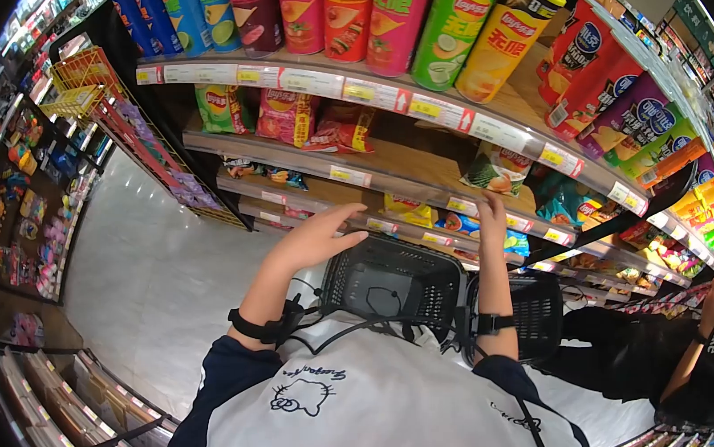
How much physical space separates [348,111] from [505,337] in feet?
1.742

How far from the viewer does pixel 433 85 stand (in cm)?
34.1

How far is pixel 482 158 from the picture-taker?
1.805ft

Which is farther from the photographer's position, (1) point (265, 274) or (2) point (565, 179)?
(2) point (565, 179)

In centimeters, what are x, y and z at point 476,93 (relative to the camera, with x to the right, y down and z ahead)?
(16.8, -18.7, 33.4)

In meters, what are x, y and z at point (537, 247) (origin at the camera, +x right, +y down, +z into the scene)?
(0.668, 0.088, 0.858)

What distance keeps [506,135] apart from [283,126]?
1.440 ft

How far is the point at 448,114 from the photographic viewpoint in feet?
1.178

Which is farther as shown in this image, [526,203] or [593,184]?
[526,203]

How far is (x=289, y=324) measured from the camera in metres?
0.383

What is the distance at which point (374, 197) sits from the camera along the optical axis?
87.4 cm

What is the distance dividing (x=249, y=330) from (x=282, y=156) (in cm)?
45.6

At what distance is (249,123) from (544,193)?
762 mm

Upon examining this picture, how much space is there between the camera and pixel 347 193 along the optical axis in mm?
874

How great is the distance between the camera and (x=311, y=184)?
2.863 feet

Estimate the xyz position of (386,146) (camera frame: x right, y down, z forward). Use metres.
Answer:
(0.066, -0.175, 0.607)

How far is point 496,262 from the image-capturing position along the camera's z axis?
40.5 cm

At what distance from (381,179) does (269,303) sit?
15.24 inches

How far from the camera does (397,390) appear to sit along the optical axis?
21.8 centimetres

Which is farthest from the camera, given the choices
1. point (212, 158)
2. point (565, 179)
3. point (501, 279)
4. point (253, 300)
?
point (212, 158)

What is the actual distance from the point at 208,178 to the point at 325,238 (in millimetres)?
714

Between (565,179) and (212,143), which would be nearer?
(565,179)

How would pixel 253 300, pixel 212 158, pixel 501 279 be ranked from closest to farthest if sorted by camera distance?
1. pixel 253 300
2. pixel 501 279
3. pixel 212 158
